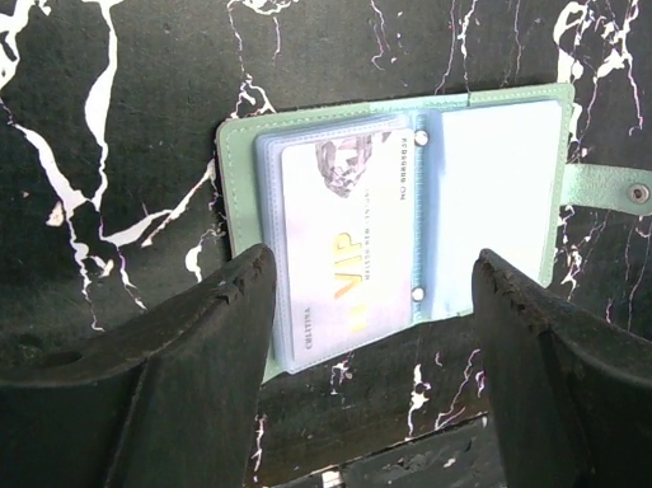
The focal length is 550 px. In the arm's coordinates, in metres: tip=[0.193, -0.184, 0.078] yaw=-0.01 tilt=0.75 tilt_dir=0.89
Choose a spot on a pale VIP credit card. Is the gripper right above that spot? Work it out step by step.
Pale VIP credit card: pixel (347, 176)
Spot straight below the gripper: (300, 203)
Offset right in the image ≈ 0.018 m
Offset up in the image ≈ 0.007 m
Image right, in the arm's axes = (cos(yaw), sin(yaw)) = (cos(-0.01), sin(-0.01)) = (1.000, -0.010)
Image up, in the arm's axes = (-sin(yaw), cos(yaw)) = (0.010, 1.000)
Move = offset right × image right + offset up × image up = 0.018 × (1.000, -0.010) + 0.007 × (0.010, 1.000) = (0.018, 0.007) m
New position = tip + move = (0.193, -0.184) + (0.018, 0.007) = (0.211, -0.177) m
Distance to move = √(0.018² + 0.007²) = 0.019 m
Lined up (within 0.02 m)? 0.019 < 0.02, so yes
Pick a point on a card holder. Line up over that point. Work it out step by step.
Card holder: pixel (492, 178)
Spot straight below the gripper: (300, 203)
Offset right in the image ≈ 0.087 m
Offset up in the image ≈ -0.005 m, ignoring height (the point only appears above the landing spot because of the viewpoint)
Image right, in the arm's axes = (cos(yaw), sin(yaw)) = (cos(-0.01), sin(-0.01)) = (1.000, -0.010)
Image up, in the arm's axes = (-sin(yaw), cos(yaw)) = (0.010, 1.000)
Move = offset right × image right + offset up × image up = 0.087 × (1.000, -0.010) + (-0.005) × (0.010, 1.000) = (0.087, -0.006) m
New position = tip + move = (0.193, -0.184) + (0.087, -0.006) = (0.280, -0.190) m
Distance to move = √(0.087² + (-0.006)²) = 0.087 m
Lined up before the move (within 0.02 m)? 0.087 ≥ 0.02, so no
